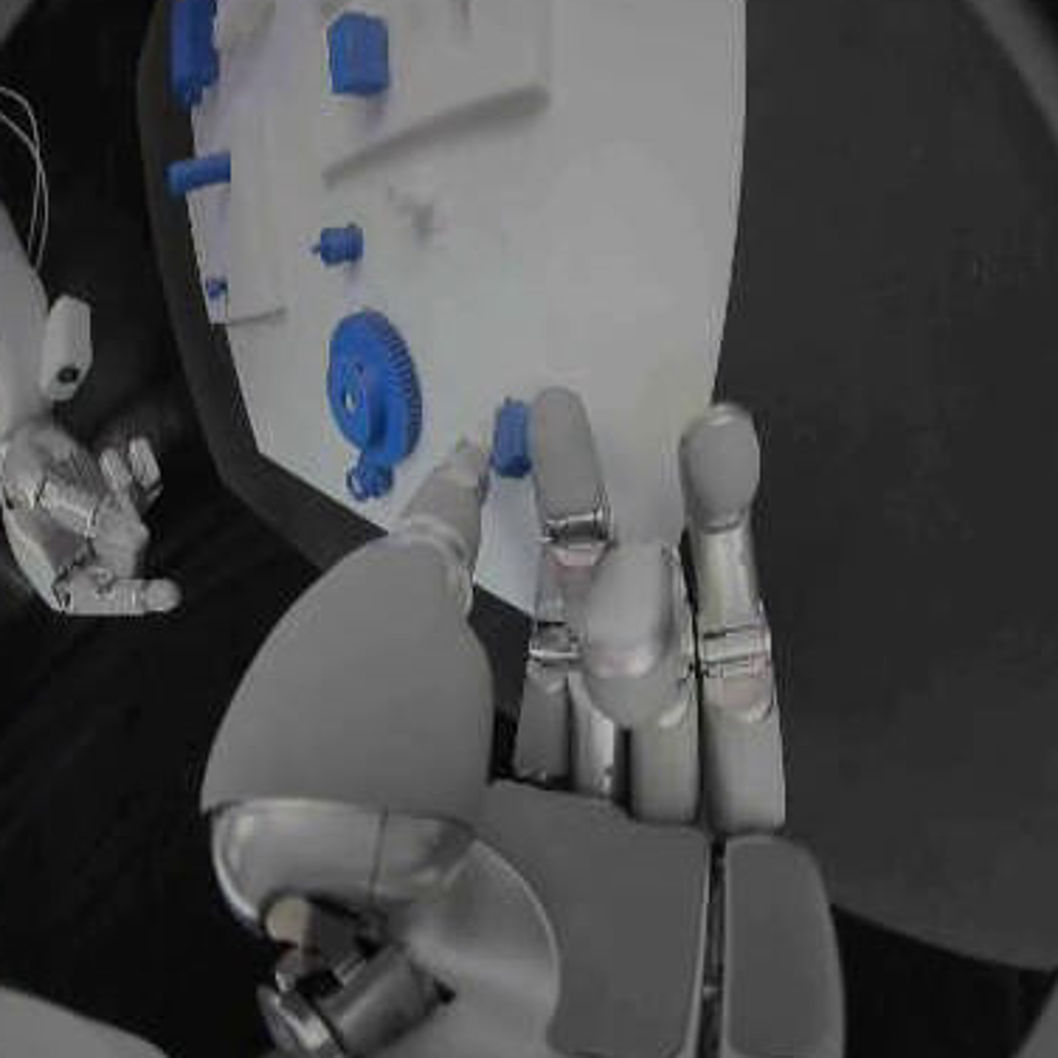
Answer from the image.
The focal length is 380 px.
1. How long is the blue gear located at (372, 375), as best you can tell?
7.6cm.
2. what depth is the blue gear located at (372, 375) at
14.8cm.
